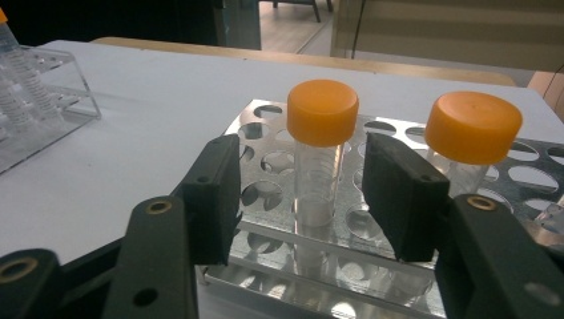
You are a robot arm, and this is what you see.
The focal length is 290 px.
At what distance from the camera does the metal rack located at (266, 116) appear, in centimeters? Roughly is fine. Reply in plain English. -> Along the camera's viewing axis, the metal rack located at (266, 116) is 19 cm out.
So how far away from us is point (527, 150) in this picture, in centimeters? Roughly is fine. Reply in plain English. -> The distance from the camera to point (527, 150) is 15 cm.
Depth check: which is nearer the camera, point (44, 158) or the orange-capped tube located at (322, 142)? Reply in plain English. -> In the depth comparison of point (44, 158) and the orange-capped tube located at (322, 142), the closer one is the orange-capped tube located at (322, 142).
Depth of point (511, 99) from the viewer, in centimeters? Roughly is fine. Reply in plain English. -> Along the camera's viewing axis, point (511, 99) is 34 cm out.
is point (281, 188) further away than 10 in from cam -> Nope.
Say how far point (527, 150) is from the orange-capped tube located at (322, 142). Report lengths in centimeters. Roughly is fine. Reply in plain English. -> Point (527, 150) and the orange-capped tube located at (322, 142) are 15 cm apart.
